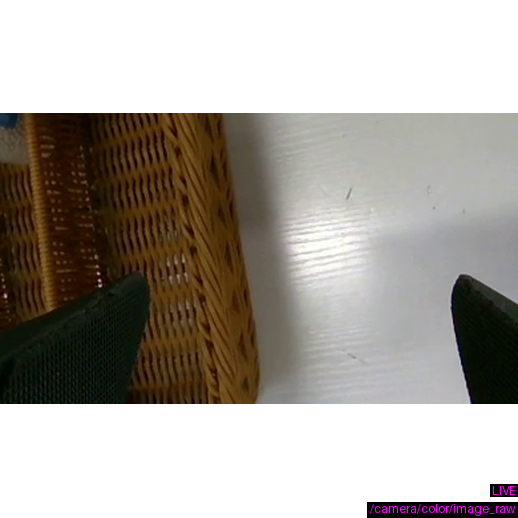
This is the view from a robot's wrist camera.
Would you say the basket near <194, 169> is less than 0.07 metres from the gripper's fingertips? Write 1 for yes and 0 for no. 0
